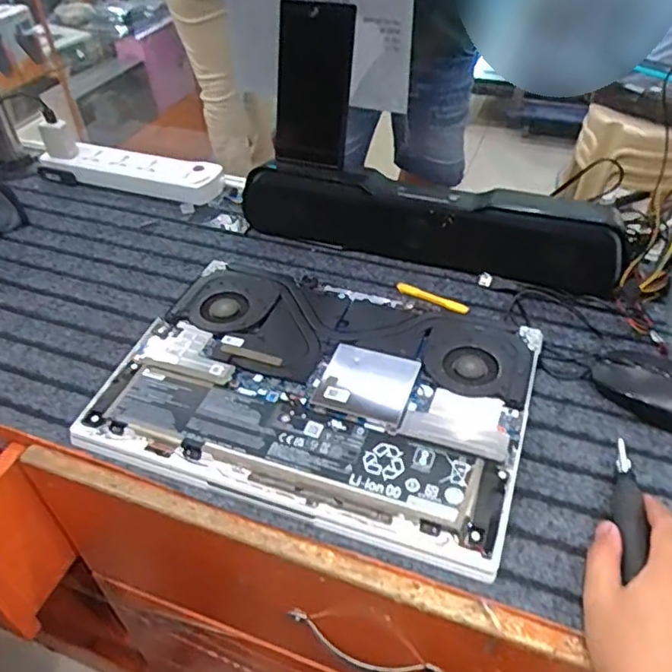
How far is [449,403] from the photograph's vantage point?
514 mm

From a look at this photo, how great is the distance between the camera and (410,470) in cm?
46.5

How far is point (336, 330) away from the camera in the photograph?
1.902 ft

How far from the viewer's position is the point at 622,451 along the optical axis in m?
0.488

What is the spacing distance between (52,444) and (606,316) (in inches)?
21.28

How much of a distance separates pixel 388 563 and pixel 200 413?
19.6cm

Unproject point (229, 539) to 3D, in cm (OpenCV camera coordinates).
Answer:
(-8.0, 15.4, 45.9)

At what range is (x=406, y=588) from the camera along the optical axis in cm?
42.2

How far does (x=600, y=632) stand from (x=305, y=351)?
0.316 m

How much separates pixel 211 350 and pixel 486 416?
0.256 meters

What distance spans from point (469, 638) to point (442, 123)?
1.202m

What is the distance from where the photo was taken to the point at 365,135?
4.534 feet

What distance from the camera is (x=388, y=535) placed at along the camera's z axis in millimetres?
441

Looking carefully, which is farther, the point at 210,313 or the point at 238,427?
the point at 210,313

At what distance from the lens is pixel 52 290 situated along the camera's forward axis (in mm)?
678

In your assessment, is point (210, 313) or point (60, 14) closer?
point (210, 313)

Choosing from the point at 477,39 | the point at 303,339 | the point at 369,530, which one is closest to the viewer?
the point at 369,530

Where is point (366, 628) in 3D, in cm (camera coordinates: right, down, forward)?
(2.4, 23.8, 49.4)

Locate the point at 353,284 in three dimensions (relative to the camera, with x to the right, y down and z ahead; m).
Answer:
(0.020, -0.056, 0.664)

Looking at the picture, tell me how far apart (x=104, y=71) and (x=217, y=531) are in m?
1.909

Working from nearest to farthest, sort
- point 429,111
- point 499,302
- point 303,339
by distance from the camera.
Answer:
point 303,339 → point 499,302 → point 429,111

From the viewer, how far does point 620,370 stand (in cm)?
55.1

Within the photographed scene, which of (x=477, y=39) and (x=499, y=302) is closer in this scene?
(x=499, y=302)
